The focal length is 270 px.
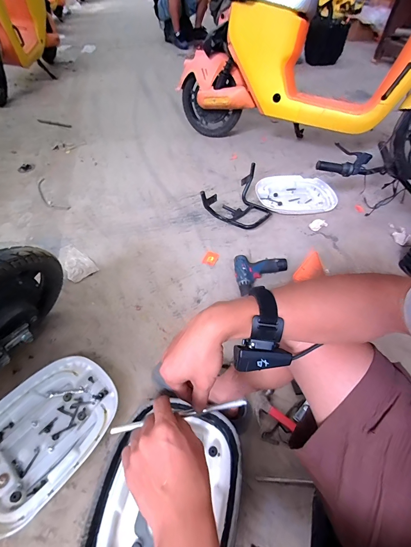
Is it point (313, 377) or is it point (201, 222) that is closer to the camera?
point (313, 377)

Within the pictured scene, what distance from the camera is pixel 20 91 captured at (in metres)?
2.166

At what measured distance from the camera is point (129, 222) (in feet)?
3.826

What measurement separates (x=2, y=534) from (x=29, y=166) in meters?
1.505

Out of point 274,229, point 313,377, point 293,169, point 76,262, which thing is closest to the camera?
point 313,377

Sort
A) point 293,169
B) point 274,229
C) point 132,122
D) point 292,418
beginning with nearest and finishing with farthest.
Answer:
point 292,418, point 274,229, point 293,169, point 132,122

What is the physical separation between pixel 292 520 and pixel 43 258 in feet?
2.654

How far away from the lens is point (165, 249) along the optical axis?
1.066m

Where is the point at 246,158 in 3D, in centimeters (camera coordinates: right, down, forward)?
(22.5, -62.9, 148.7)

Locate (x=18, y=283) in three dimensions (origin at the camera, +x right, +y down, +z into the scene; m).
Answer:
(-0.456, 0.024, 0.663)

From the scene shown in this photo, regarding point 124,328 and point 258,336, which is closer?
point 258,336

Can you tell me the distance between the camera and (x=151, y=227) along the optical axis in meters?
1.148

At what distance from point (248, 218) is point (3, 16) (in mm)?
2174

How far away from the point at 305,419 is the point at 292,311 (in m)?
0.274

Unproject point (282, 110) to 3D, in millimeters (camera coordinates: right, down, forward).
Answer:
(383, -813, 1359)

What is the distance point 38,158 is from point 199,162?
88.7cm

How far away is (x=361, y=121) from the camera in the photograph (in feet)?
4.217

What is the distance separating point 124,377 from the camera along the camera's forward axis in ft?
2.484

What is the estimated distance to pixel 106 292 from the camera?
3.080 ft

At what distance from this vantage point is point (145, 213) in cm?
120.3

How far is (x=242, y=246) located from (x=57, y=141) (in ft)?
4.463

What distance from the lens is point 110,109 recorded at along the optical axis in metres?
1.947

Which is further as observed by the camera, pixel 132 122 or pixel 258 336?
pixel 132 122
